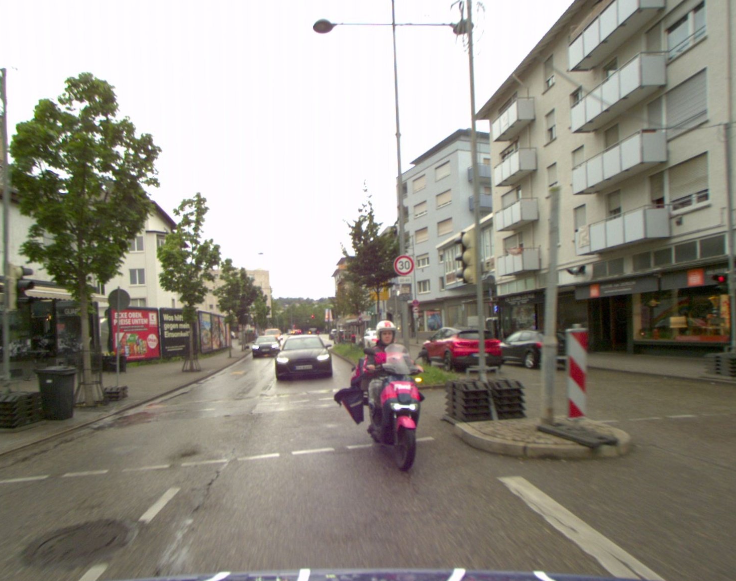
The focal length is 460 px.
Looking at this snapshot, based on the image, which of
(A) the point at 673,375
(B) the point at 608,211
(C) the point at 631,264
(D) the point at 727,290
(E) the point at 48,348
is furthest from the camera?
(B) the point at 608,211

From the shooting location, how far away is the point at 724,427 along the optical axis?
770 cm

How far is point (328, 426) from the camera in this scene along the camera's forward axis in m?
7.91

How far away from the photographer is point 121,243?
35.9 feet

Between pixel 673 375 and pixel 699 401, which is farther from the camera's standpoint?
pixel 673 375

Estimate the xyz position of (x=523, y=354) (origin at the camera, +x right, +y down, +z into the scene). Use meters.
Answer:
(5.52, 2.45, 17.64)

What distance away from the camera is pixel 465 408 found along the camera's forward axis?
22.3ft

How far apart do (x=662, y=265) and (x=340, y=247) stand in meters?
12.3

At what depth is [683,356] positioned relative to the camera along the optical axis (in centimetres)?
1888

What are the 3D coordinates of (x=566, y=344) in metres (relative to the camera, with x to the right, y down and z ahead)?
(2.16, 0.64, 5.48)

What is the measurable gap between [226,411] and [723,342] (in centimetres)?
1654

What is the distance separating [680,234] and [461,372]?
10100 mm

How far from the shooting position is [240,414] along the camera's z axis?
9418mm

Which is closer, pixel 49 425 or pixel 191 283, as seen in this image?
pixel 49 425

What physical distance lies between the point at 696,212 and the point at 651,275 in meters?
3.19

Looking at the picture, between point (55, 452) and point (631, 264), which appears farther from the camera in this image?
point (631, 264)

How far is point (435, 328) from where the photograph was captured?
55528 mm

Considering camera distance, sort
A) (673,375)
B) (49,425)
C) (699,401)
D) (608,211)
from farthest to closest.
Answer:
(608,211) > (673,375) > (699,401) > (49,425)

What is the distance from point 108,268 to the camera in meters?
10.2

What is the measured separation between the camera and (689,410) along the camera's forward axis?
30.4ft

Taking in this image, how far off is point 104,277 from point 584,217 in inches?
857

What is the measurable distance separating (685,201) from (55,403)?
70.2 ft

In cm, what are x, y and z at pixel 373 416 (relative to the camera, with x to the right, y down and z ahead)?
(2, 166, 592)
